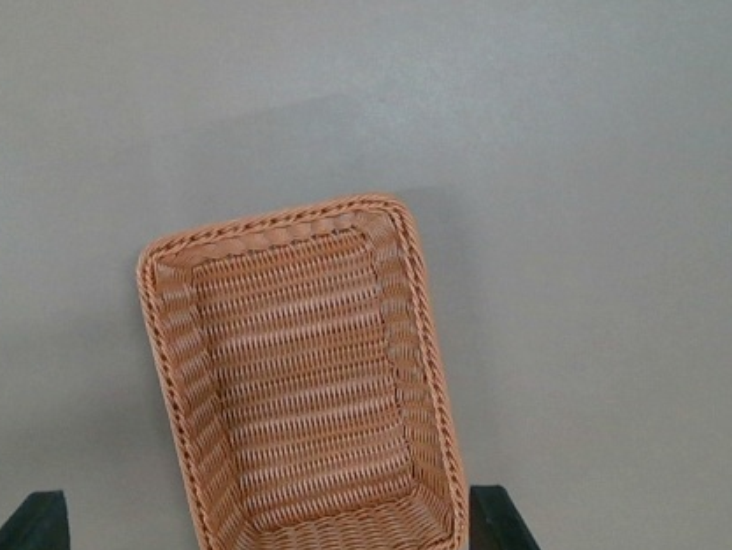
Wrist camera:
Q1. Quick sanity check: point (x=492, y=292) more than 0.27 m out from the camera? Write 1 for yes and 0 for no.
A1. 1

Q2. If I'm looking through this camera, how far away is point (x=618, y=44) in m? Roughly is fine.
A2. around 0.64 m

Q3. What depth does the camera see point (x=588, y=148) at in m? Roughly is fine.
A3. around 0.65 m

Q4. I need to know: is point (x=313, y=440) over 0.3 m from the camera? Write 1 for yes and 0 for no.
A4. 1

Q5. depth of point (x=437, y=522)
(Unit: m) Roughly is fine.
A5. around 0.65 m

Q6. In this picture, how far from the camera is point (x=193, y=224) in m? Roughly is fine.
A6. around 0.63 m

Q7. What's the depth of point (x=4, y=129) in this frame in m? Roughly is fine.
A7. around 0.61 m

